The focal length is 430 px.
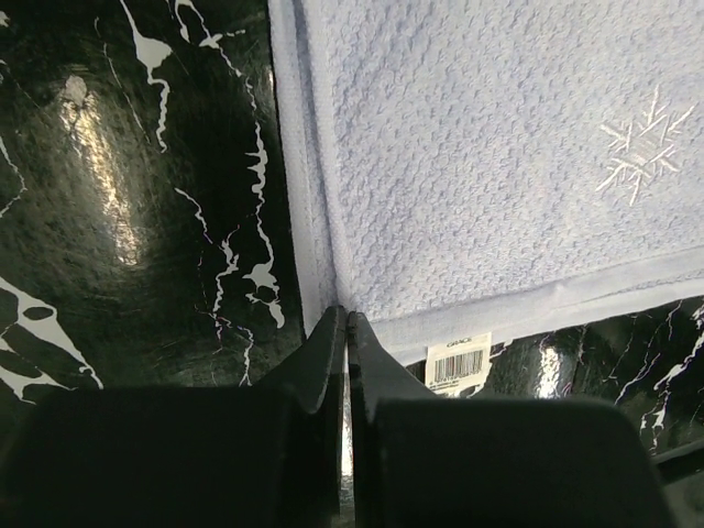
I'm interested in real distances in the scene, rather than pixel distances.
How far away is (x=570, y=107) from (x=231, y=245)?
0.402 ft

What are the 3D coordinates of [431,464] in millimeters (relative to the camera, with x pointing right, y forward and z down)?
(6, 31, 14)

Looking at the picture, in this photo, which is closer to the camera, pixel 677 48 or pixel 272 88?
pixel 272 88

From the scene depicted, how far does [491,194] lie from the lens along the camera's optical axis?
0.149 metres

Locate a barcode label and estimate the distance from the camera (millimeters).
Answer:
[457, 361], 184 millimeters

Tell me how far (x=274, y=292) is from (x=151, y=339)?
0.043m

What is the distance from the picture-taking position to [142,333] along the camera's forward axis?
13.9 cm

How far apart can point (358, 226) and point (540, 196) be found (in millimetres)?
70

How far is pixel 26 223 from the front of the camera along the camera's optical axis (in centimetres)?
11.5

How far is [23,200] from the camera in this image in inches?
4.42

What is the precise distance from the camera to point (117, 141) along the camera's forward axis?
0.369 ft

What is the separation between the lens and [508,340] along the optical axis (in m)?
0.191

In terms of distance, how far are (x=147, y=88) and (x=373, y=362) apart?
0.294ft

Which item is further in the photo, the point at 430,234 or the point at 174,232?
the point at 430,234

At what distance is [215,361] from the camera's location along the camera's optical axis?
152mm

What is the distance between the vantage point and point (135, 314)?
0.443ft

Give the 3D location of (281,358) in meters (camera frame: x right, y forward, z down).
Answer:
(-0.027, 0.159, 0.033)

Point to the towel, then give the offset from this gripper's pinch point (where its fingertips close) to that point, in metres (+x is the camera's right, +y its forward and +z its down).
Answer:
(495, 165), offset (0.050, -0.003, -0.054)

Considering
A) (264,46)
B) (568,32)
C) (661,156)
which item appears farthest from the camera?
(661,156)
